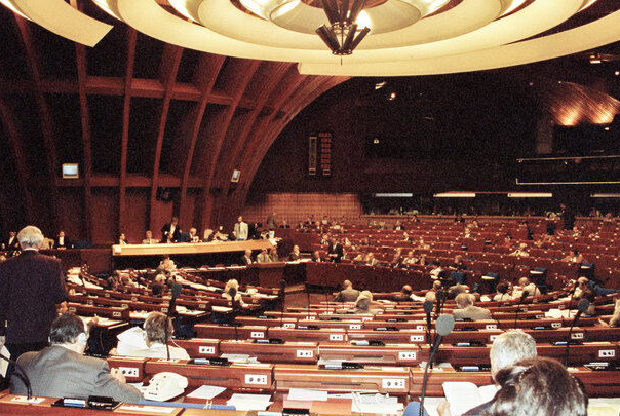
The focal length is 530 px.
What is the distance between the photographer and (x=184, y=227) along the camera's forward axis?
21.0 m

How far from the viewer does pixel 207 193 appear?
20.7 meters

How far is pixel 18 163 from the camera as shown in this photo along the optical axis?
676 inches

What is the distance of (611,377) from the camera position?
3.70 metres

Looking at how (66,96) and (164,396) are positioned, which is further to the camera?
(66,96)

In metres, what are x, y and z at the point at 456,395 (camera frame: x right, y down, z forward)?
(0.90, 1.16, 3.28)

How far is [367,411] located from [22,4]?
23.7 ft

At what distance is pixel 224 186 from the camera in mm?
21627

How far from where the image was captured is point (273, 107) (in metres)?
21.1

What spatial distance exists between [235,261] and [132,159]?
6090 millimetres

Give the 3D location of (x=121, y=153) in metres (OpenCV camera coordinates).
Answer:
(-6.44, -1.86, 17.78)

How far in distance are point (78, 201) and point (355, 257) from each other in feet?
33.7

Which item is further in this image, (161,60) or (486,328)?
(161,60)

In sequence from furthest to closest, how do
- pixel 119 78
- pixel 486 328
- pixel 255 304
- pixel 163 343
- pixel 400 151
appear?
1. pixel 400 151
2. pixel 119 78
3. pixel 255 304
4. pixel 486 328
5. pixel 163 343

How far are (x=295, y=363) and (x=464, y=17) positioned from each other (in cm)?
654

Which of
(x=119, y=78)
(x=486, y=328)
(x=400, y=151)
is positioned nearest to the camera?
(x=486, y=328)

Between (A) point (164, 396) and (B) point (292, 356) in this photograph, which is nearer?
(A) point (164, 396)

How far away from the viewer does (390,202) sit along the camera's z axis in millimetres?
30081

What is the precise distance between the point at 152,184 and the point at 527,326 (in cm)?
1502

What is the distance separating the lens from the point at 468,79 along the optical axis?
29293 mm

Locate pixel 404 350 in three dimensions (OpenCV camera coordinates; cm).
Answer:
(83, 125, 466)

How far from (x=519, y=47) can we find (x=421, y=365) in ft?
27.6

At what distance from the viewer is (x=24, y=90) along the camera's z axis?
622 inches
